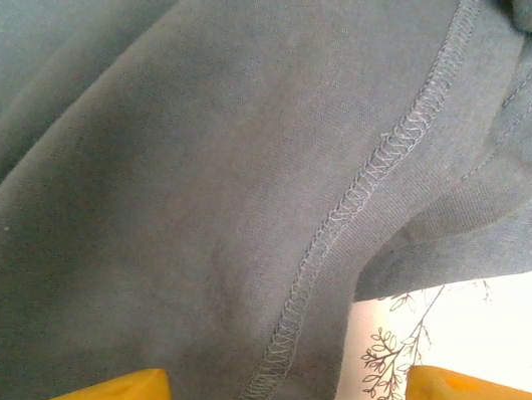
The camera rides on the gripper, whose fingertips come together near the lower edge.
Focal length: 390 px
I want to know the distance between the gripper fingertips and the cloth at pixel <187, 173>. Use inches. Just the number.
2.3
